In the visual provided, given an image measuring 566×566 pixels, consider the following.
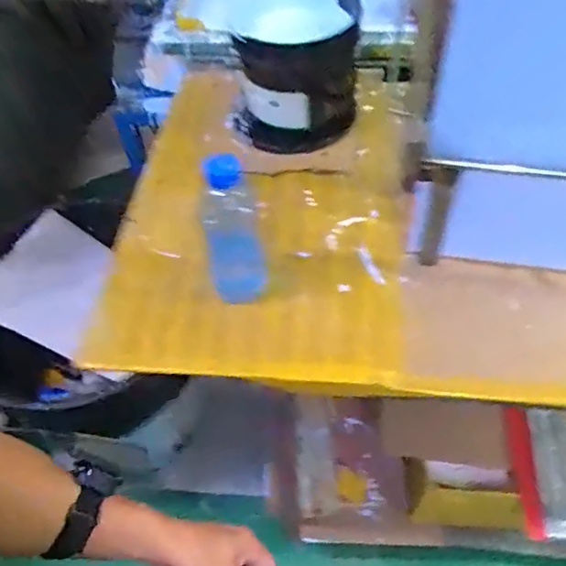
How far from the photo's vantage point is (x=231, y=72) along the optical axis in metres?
1.195

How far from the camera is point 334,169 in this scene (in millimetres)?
982

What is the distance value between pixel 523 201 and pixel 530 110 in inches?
5.36

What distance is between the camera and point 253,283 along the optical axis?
803mm

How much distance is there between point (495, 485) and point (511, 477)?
0.125 feet

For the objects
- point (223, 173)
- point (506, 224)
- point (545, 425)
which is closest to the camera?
point (223, 173)

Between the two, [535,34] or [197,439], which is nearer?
[535,34]

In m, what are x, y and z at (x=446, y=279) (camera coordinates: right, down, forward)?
(0.226, -0.004, 0.822)

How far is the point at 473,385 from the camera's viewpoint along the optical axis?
27.88 inches

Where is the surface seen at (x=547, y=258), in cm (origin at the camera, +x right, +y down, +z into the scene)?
(35.2, -3.2, 79.1)

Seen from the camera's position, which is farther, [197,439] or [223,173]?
[197,439]

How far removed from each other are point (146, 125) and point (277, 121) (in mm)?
827

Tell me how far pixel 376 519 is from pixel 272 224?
0.749 meters

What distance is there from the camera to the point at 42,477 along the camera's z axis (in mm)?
508

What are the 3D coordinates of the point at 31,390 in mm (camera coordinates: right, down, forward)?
(-540, 231, 1276)

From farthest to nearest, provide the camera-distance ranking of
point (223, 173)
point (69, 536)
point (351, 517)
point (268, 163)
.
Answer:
point (351, 517) → point (268, 163) → point (223, 173) → point (69, 536)

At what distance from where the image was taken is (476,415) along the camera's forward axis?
3.664 feet

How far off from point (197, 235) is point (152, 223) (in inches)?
3.99

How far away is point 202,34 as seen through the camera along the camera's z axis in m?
1.224

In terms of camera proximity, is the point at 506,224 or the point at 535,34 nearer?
the point at 535,34

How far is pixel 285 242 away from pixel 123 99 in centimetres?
100.9

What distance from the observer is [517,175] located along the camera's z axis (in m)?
0.675

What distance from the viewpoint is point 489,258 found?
80.9 cm
